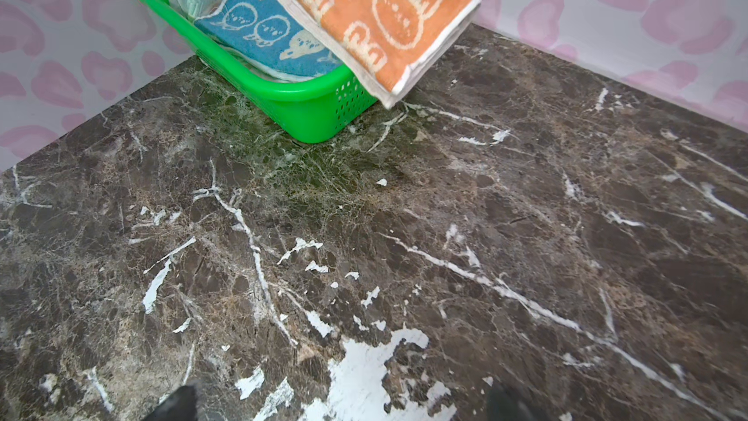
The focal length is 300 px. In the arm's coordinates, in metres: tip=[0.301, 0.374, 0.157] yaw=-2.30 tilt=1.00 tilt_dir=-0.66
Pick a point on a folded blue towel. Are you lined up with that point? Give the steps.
Folded blue towel: pixel (258, 28)
Where the gripper would land if it went straight down: (359, 411)
Gap right in the picture ~ -0.114 m
Gap up in the picture ~ 0.412 m
Picture right, in the arm's axes = (cos(yaw), sin(yaw)) = (cos(-2.30), sin(-2.30)) = (-0.666, -0.746)
Picture up, in the arm's axes = (-sin(yaw), cos(yaw)) = (0.746, -0.666)
Move = gap right * picture right + gap up * picture up = -0.114 * (-0.666, -0.746) + 0.412 * (0.746, -0.666) = (0.383, -0.189) m
Target = tip + move = (0.301, 0.374) + (0.383, -0.189) = (0.684, 0.185) m
Distance to move = sqrt(0.383**2 + (-0.189)**2) = 0.427 m
Lined up (within 0.02 m)? 0.427 >= 0.02, so no
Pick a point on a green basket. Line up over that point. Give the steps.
Green basket: pixel (286, 101)
Where the gripper would land if it went straight down: (359, 411)
Gap right in the picture ~ -0.049 m
Gap up in the picture ~ 0.214 m
Picture right, in the arm's axes = (cos(yaw), sin(yaw)) = (cos(-2.30), sin(-2.30)) = (-0.666, -0.746)
Picture up, in the arm's axes = (-sin(yaw), cos(yaw)) = (0.746, -0.666)
Move = gap right * picture right + gap up * picture up = -0.049 * (-0.666, -0.746) + 0.214 * (0.746, -0.666) = (0.192, -0.106) m
Target = tip + move = (0.301, 0.374) + (0.192, -0.106) = (0.493, 0.268) m
Distance to move = sqrt(0.192**2 + (-0.106)**2) = 0.219 m
Lined up before moving (within 0.02 m)? 0.219 >= 0.02, so no
